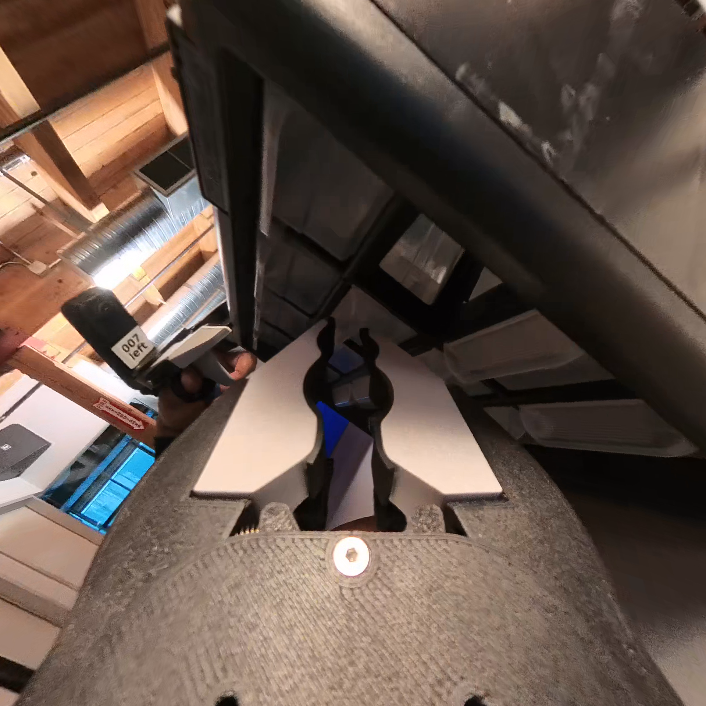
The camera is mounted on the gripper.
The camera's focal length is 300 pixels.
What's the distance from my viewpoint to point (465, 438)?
Around 7.8 cm
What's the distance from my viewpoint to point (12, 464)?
Around 301.5 cm
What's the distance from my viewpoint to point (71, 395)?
Around 247.6 cm
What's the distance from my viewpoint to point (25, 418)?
Around 337.4 cm
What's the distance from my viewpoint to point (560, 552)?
Around 5.6 cm
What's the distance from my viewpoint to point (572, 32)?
Around 7.4 cm
